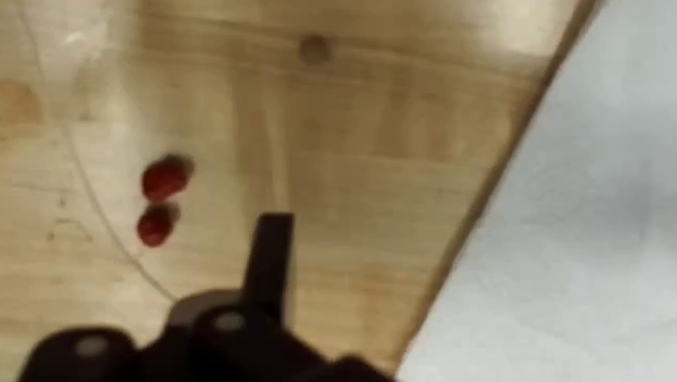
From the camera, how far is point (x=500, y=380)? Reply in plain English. Around 19.0 cm.
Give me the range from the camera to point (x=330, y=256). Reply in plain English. 18.0 cm from the camera.
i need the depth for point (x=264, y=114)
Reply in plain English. About 16.7 cm from the camera.
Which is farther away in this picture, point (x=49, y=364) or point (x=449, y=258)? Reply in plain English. The more distant is point (x=449, y=258).
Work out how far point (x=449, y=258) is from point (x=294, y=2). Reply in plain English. It comes to 6.8 cm.
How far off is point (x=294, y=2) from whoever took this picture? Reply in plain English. It's about 15.8 cm away.
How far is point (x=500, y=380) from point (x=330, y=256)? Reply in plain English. Around 5.3 cm.
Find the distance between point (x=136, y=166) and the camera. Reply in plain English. About 17.2 cm.
